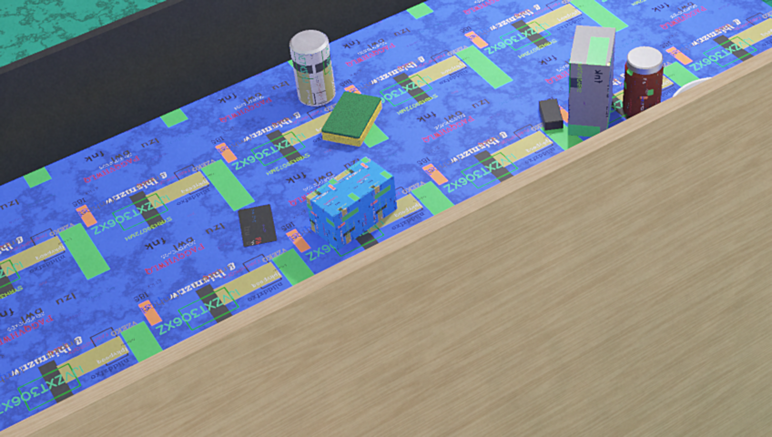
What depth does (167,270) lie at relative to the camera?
6.593 ft

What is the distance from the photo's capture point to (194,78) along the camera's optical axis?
2457mm

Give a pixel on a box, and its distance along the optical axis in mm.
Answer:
(351, 202), 1977 mm

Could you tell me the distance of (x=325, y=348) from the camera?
1429mm

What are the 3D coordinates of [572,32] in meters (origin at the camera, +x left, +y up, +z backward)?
(-0.337, 0.337, -2.351)

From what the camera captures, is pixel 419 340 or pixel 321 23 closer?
pixel 419 340

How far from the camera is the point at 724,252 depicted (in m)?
1.776

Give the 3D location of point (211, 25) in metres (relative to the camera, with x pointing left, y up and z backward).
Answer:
(0.323, 0.359, -2.405)

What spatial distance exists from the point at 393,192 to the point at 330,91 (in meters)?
0.301

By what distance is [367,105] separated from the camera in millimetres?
2215

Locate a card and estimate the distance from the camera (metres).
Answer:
(257,225), 2.063 metres

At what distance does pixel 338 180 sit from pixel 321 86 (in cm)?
27.4

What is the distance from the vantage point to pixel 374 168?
2.026 metres

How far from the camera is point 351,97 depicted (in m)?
2.232

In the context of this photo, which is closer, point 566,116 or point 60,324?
point 60,324

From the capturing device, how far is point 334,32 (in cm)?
257.6

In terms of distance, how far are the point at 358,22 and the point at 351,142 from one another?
0.497 m

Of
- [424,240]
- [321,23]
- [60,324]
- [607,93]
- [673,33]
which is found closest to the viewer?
[424,240]

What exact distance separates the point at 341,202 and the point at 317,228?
0.075 m
